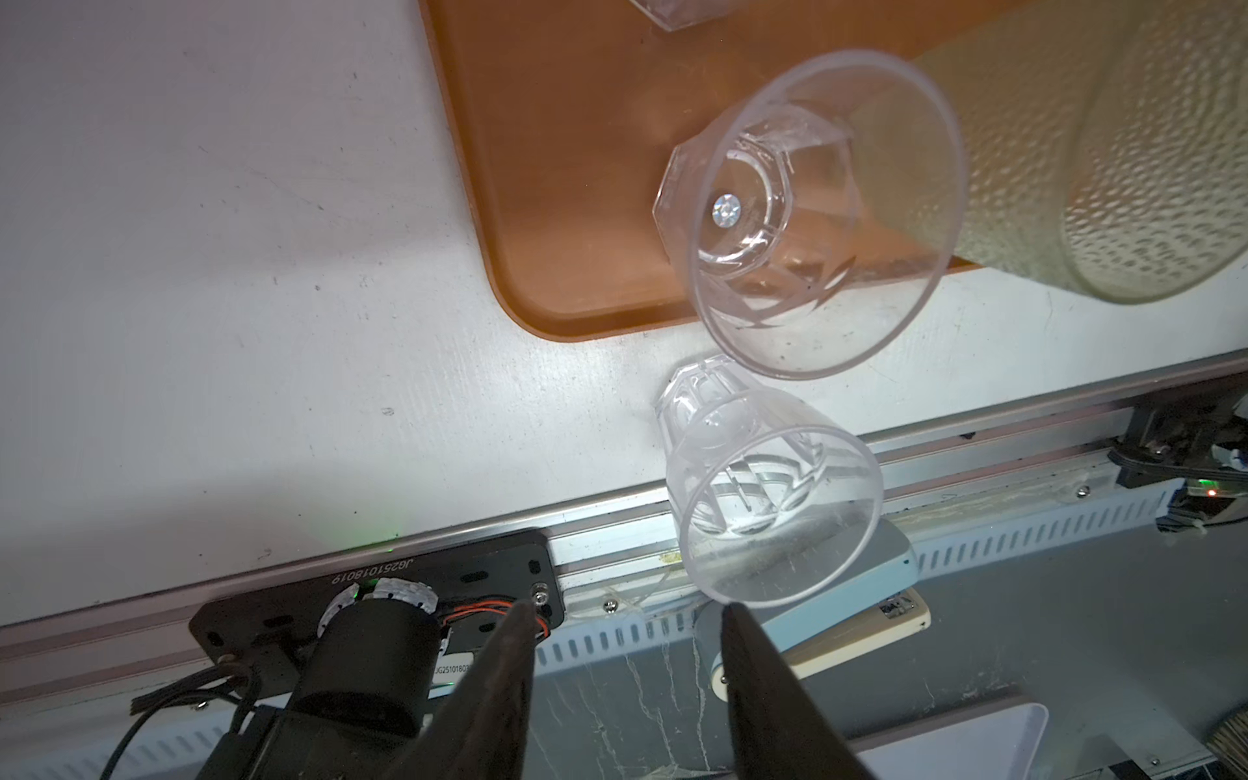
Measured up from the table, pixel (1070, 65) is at 10.8cm.
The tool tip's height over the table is 14.7cm.
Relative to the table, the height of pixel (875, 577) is 3.6cm.
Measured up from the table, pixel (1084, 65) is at 11.2cm.
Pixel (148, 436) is 0.0cm above the table.
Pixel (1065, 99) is 11.1cm above the table.
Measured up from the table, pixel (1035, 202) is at 11.1cm.
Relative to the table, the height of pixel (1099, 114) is 11.8cm.
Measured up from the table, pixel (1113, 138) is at 11.9cm.
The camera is 21.2cm above the table.
